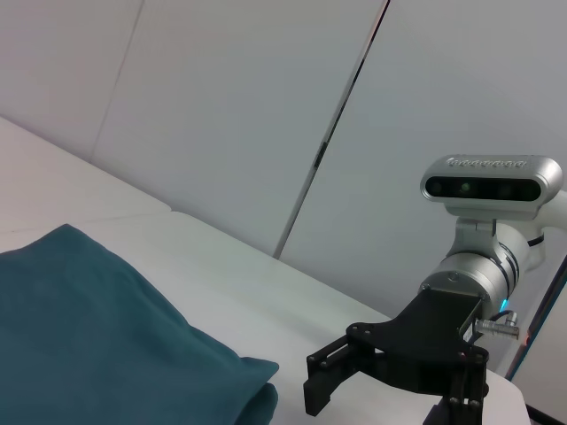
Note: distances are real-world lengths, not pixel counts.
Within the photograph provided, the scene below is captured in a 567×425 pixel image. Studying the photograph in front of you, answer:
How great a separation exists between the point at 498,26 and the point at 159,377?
63.4cm

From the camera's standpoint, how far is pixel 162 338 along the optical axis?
18.59 inches

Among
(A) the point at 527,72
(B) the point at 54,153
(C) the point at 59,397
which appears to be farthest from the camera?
(B) the point at 54,153

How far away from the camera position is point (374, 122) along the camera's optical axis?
0.804 metres

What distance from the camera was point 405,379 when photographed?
0.341 m

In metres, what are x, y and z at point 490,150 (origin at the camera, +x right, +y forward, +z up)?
(0.297, 0.761, 0.091)

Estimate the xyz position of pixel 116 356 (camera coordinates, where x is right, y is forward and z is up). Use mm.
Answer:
(-126, 425, -110)

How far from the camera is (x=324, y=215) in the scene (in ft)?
2.766

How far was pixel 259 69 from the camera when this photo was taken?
85.0cm

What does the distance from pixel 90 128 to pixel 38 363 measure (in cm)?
65.4

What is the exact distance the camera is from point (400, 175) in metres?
0.801

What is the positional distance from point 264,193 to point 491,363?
0.425 metres

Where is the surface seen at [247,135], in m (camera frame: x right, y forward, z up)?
(-0.048, 0.868, 0.131)

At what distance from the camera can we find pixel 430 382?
0.333 meters

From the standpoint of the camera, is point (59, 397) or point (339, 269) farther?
point (339, 269)

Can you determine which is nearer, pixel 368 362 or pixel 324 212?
pixel 368 362

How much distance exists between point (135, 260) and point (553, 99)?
0.582 metres

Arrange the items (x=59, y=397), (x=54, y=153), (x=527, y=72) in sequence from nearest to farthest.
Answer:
(x=59, y=397) < (x=527, y=72) < (x=54, y=153)

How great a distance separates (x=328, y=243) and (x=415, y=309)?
0.453m

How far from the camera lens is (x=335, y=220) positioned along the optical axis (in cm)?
83.9

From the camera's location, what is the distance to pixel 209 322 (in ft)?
1.817

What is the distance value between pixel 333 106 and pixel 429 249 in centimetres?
25.8

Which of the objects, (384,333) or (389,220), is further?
(389,220)
